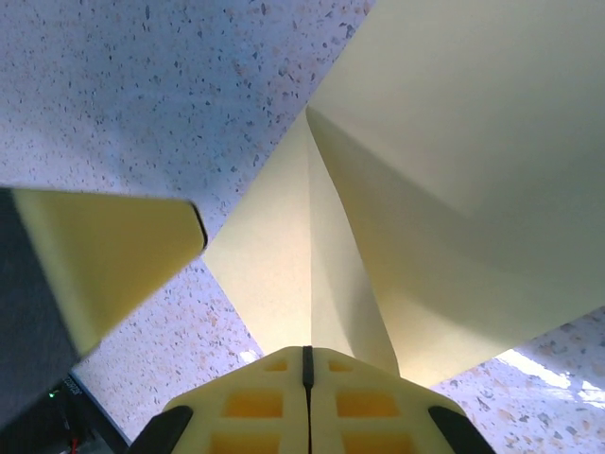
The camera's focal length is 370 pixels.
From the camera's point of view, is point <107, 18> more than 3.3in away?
Yes
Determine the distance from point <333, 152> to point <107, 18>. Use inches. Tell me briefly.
Looks like 6.0in.
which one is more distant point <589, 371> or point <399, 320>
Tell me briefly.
Point <399, 320>.
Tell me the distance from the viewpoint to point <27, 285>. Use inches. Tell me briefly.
Approximately 2.8in.
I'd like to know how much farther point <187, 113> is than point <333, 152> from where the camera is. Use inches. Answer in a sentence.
My estimate is 1.6in.
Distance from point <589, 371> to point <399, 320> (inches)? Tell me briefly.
1.9in
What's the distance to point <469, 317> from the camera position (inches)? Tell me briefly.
Estimated at 4.1in.
